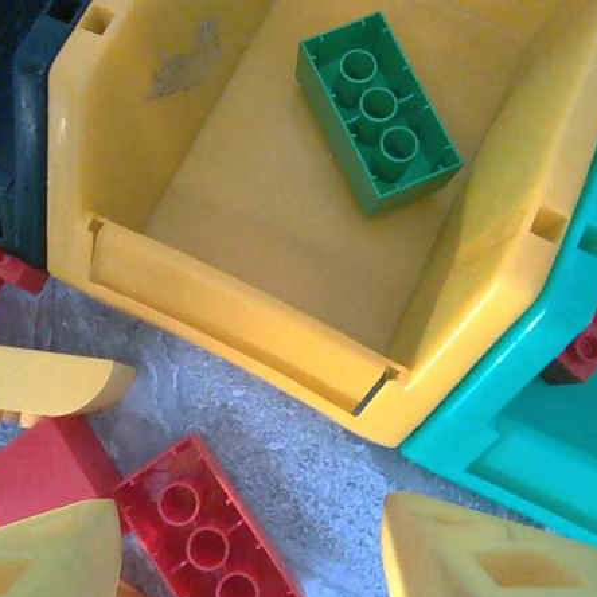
Input: If this shot were displayed mirrored, like a selfie preview, is the upside-down red lego at (210, 551) on the right or left of the green lego at (378, 108)?
Output: right
Input: Setting something down next to the upside-down red lego at (210, 551) but not between the green lego at (378, 108) and the upside-down red lego at (210, 551), which side of the upside-down red lego at (210, 551) should it go, left or right?
Output: left
